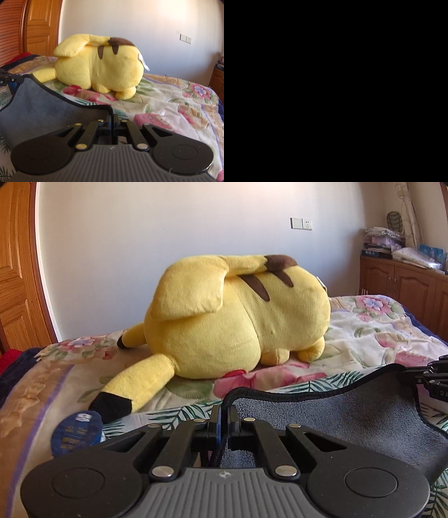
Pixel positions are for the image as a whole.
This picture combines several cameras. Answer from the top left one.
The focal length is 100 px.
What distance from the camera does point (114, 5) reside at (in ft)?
3.35

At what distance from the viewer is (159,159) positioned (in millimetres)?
42

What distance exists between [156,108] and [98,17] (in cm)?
140.0

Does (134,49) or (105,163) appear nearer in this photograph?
(105,163)

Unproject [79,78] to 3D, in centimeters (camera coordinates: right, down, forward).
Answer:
(-12.3, -5.0, 36.9)

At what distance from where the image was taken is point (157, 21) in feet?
3.20

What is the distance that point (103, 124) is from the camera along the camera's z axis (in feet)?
0.31

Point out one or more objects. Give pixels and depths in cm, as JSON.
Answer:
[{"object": "towel", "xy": [42, 106], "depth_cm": 18.0}]

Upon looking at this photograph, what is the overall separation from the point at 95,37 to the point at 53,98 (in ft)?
0.94

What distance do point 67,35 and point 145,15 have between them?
1209 mm

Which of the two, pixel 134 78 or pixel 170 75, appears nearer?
pixel 134 78

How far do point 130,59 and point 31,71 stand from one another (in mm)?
553

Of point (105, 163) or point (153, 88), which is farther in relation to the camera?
point (153, 88)

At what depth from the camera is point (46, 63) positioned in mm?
596

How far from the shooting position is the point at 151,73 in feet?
4.26

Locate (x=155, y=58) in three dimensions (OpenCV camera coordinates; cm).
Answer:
(54.6, -42.4, 119.7)

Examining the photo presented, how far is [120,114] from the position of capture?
0.27m

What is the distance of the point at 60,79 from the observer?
0.39 metres
